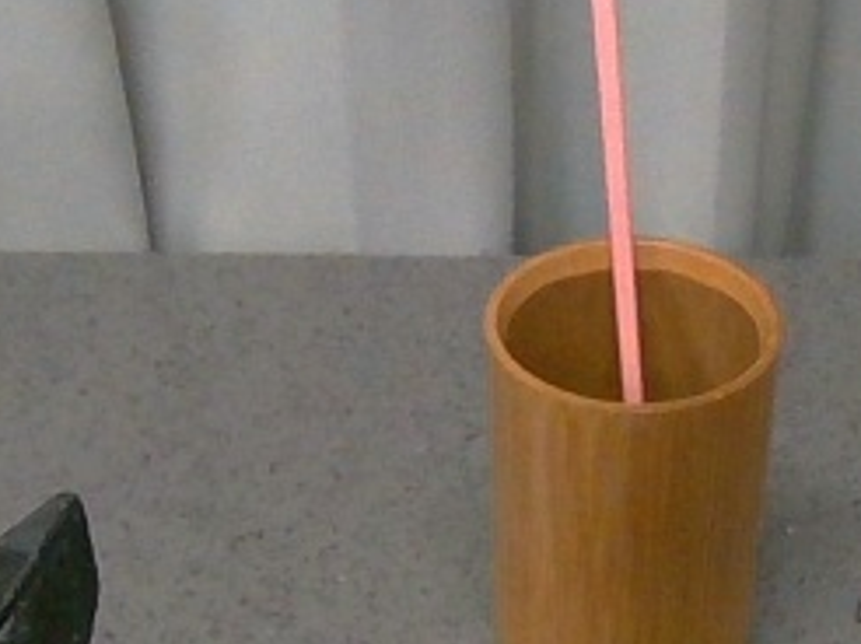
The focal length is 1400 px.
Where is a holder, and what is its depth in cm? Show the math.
Pixel: (628, 491)
Endpoints: (495, 496), (764, 484)
Apparent size = sqrt((764 - 495)^2 + (496 - 484)^2) = 269 px
Real size: about 7.5 cm
Distance = focal length * real size / apparent size = 1400 * 7.5 / 269 = 39.0 cm
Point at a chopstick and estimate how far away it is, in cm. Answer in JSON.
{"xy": [610, 145], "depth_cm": 41.0}
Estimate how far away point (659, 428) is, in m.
0.353
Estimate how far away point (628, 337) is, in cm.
40.9
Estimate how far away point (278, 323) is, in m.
0.605
